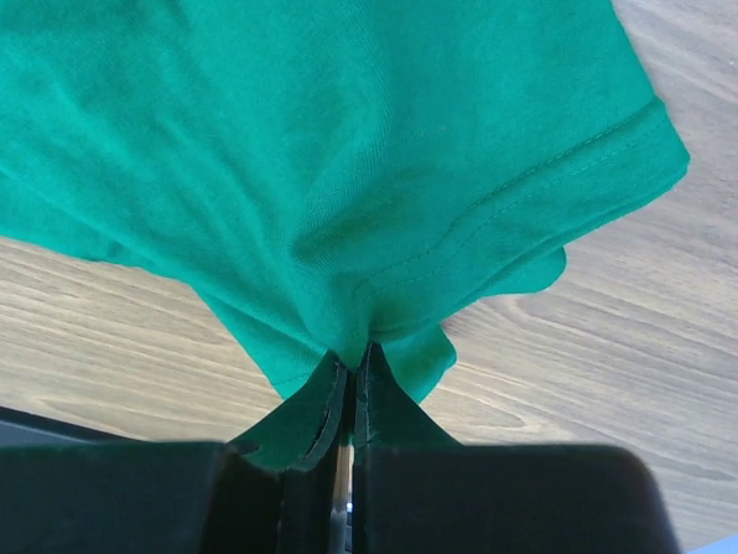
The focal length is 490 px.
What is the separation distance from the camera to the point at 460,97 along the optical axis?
5.44 inches

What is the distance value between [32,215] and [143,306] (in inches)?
2.17

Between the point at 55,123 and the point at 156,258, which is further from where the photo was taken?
the point at 156,258

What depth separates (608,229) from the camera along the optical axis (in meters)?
0.165

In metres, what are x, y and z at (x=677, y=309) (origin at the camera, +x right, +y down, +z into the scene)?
(0.120, 0.013, 0.187)

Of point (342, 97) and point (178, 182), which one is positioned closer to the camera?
point (342, 97)

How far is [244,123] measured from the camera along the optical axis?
0.477 ft

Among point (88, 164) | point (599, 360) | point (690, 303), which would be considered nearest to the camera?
point (88, 164)

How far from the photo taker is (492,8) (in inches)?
4.83

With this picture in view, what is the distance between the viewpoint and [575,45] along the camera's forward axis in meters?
0.126

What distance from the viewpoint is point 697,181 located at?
0.151 meters

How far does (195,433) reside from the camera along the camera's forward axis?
0.274m

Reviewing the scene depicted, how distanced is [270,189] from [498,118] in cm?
7.3

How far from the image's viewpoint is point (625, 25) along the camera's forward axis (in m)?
0.124

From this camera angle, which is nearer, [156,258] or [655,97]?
[655,97]

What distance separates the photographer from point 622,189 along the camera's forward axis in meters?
0.149

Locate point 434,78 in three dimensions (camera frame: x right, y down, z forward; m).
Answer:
(0.018, -0.054, 0.135)

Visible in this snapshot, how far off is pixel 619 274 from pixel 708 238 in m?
0.030

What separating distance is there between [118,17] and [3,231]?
3.64 inches

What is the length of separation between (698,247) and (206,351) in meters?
0.202

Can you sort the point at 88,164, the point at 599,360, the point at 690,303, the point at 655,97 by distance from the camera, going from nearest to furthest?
1. the point at 655,97
2. the point at 88,164
3. the point at 690,303
4. the point at 599,360

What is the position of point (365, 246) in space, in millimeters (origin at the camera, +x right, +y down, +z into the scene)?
(-1, -10, 160)

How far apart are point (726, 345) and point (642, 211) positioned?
0.283 feet
